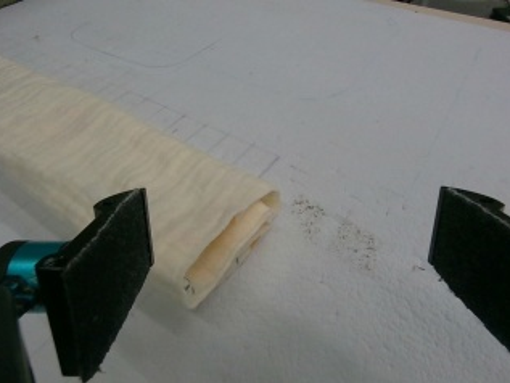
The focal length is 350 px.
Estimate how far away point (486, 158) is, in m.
0.21
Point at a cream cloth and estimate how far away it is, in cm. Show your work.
Location: (73, 148)
Endpoints: (58, 213), (126, 115)
Size in the image = √((126 − 58)² + (213 − 115)²) = 119 px
True size ≈ 6.9 cm
Distance = focal length × true size ÷ size in the image = 350 × 6.9 ÷ 119 = 20.3 cm
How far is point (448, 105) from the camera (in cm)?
24.4
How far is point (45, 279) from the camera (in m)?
0.06
